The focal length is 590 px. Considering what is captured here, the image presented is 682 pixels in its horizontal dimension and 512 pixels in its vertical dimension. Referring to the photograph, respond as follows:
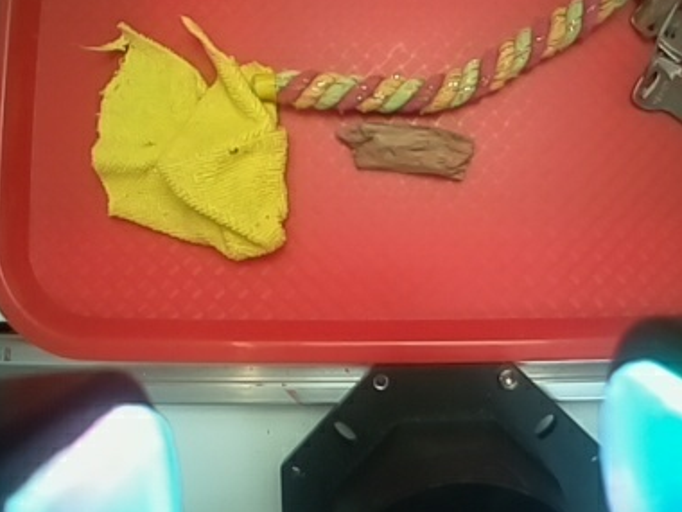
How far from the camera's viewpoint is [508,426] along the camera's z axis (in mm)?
264

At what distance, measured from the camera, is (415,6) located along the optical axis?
11.33 inches

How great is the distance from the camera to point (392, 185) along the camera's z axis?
29.0cm

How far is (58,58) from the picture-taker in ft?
0.993

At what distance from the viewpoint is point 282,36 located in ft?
0.964

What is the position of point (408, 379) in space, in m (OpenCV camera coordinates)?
(0.031, 0.057, 0.278)

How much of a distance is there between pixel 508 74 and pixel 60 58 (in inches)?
8.95

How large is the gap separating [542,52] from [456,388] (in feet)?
0.539

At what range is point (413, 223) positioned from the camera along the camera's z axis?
0.290 meters

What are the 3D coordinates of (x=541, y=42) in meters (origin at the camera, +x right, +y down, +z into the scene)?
(0.095, -0.102, 0.268)

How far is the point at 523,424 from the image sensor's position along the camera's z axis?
0.873 feet

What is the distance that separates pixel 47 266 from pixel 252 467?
14.2 centimetres

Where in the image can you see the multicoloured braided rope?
[471, 79]

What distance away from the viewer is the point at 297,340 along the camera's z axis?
28.4 cm

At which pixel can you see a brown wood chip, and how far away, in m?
(410, 146), 0.281 m

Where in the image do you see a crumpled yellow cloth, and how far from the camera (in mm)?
(194, 155), 287 mm

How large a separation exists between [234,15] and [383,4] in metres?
0.076
